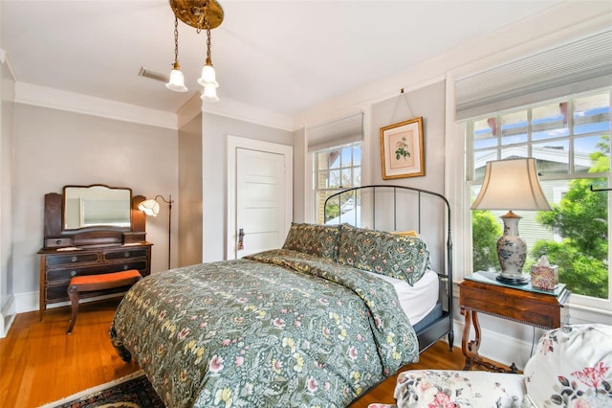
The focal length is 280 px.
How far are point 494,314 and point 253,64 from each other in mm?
2703

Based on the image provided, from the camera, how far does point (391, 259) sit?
2010 millimetres

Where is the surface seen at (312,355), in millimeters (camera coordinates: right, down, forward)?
(27, 650, 1191)

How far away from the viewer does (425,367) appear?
6.59 feet

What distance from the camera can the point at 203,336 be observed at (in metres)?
1.14

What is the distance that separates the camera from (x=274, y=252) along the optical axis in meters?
2.56

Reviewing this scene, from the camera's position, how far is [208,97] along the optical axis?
6.08ft

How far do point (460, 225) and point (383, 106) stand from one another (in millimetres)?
1390

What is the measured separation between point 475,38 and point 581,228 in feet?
5.11

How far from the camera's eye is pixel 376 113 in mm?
2936

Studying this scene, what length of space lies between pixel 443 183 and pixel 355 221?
3.44 ft

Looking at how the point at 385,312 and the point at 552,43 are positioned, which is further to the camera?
the point at 552,43

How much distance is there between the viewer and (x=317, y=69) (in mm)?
2662

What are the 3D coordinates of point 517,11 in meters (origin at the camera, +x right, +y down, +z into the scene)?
(1.42, -1.29, 1.87)

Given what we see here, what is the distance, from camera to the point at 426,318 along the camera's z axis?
80.5 inches

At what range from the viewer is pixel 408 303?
1831mm

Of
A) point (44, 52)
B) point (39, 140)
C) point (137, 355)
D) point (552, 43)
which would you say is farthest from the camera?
point (39, 140)

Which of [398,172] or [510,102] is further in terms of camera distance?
[398,172]

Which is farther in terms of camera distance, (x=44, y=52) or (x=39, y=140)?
(x=39, y=140)

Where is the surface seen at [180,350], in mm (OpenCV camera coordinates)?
(-523, 606, 1155)

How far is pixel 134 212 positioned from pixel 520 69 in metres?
4.25

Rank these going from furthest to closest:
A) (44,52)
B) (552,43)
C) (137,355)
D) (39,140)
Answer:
1. (39,140)
2. (44,52)
3. (552,43)
4. (137,355)

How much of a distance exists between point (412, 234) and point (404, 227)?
38 centimetres
